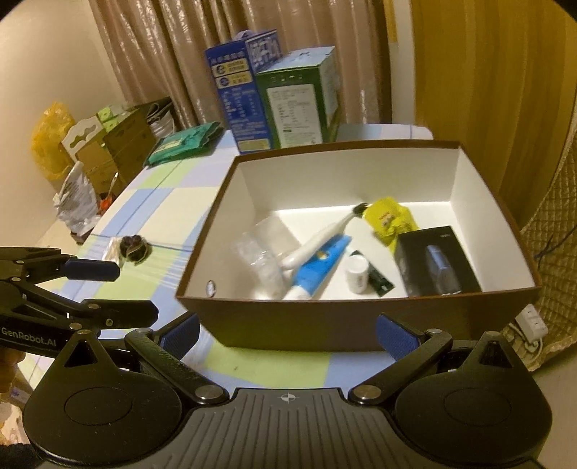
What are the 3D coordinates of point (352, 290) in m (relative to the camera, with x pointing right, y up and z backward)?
(0.080, -0.050, -0.324)

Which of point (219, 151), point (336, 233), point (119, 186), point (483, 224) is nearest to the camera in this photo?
point (483, 224)

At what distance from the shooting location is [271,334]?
0.852 feet

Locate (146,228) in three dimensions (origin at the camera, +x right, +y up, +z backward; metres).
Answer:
(-0.294, 0.044, -0.513)

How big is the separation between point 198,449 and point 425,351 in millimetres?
69

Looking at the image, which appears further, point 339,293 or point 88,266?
point 339,293

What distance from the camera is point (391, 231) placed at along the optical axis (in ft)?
1.142

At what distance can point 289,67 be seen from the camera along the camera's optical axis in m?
0.414

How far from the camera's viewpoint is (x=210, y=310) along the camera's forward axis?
0.769 ft

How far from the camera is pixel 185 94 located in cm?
144.2

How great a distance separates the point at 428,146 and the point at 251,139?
0.376 meters

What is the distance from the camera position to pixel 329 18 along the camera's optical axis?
0.957 metres

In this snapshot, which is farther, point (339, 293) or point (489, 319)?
point (339, 293)

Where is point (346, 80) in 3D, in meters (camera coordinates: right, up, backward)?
(0.308, 0.878, -1.185)

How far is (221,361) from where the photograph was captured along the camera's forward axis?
0.300m

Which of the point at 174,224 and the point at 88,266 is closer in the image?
the point at 88,266

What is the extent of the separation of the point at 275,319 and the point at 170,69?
5.660 feet

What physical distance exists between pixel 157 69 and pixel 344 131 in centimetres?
153.0

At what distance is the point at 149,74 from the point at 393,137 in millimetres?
1758

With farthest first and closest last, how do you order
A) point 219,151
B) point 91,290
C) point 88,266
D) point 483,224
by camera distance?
point 219,151 → point 91,290 → point 483,224 → point 88,266

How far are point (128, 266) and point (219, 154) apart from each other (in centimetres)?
36.4

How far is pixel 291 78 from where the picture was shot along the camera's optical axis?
0.423 meters

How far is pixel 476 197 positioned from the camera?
0.283 m
